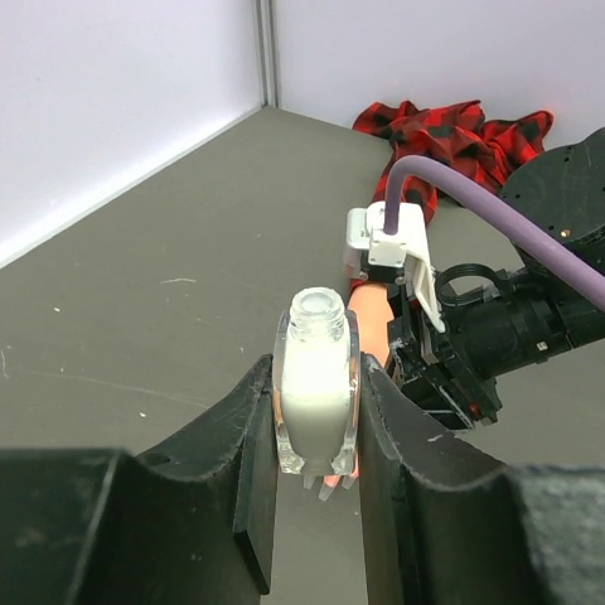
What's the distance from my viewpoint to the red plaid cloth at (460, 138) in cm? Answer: 66.2 cm, roughly.
